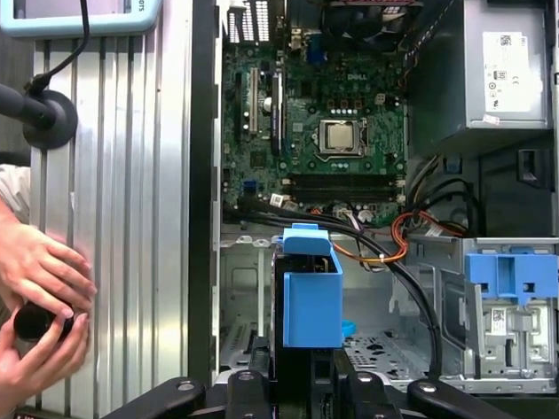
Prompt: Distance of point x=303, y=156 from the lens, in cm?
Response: 46.9 cm

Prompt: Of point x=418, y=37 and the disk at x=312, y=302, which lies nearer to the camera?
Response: the disk at x=312, y=302

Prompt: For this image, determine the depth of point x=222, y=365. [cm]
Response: 31.8 cm

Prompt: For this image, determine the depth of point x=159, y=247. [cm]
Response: 47.7 cm

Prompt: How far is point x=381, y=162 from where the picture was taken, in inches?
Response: 18.5 in

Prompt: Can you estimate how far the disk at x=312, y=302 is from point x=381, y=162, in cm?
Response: 38.4 cm

